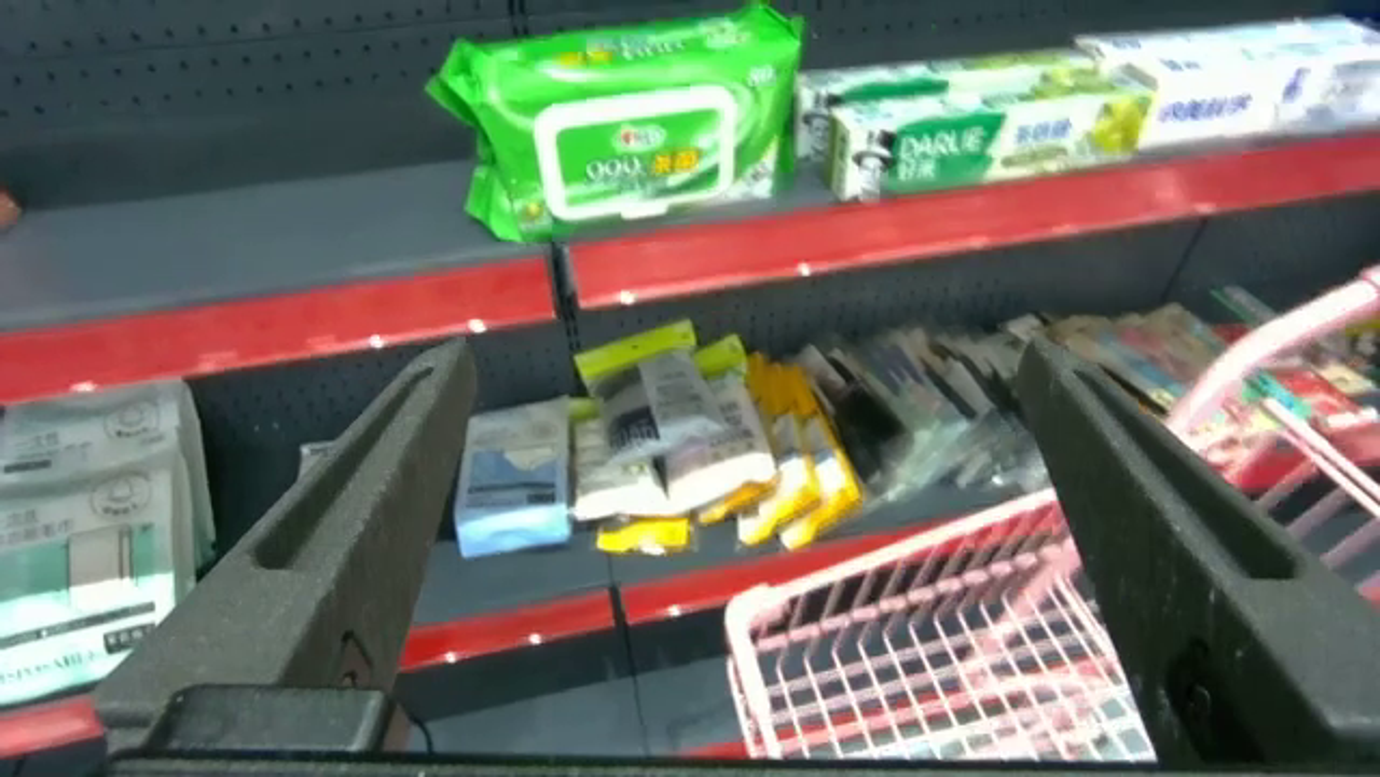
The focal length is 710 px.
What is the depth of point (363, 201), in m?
0.494
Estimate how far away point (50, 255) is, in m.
0.449
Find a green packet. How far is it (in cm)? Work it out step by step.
Location: (917, 143)
Edges: (984, 94), (997, 180)
Span in the image = √((997 - 984)² + (180 - 94)²) = 87 px
Physical span ≈ 6.0 cm
Distance from the camera = focal length × physical span / span in the image = 710 × 6.0 / 87 = 49.0 cm
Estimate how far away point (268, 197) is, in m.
0.503
